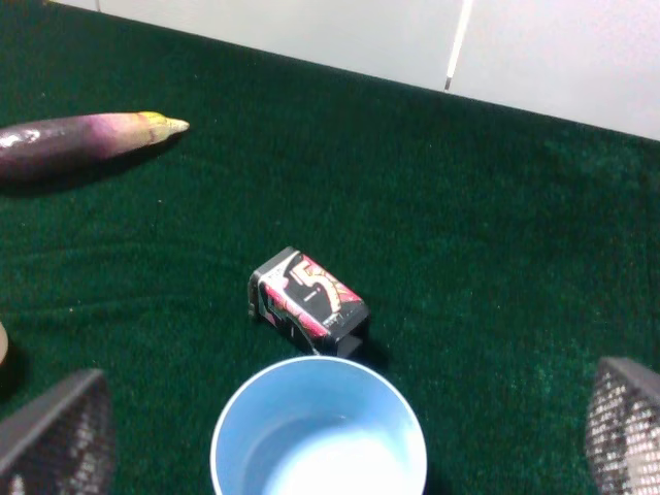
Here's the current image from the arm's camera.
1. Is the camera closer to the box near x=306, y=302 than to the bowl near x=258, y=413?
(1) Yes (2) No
(2) No
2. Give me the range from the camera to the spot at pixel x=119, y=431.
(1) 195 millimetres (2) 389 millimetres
(2) 389 millimetres
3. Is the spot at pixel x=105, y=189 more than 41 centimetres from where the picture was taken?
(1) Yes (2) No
(1) Yes
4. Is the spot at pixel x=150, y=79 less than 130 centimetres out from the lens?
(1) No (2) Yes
(2) Yes
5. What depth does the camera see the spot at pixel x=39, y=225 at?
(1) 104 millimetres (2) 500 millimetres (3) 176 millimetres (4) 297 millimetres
(2) 500 millimetres
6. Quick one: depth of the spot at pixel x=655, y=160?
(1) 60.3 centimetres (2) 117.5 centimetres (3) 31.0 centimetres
(1) 60.3 centimetres
